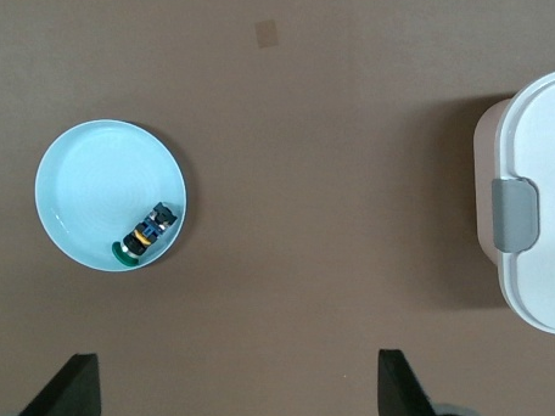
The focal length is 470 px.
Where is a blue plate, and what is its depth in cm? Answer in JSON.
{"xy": [106, 170], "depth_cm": 57.3}
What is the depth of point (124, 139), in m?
0.565
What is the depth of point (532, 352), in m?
0.584
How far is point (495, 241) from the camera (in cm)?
42.4
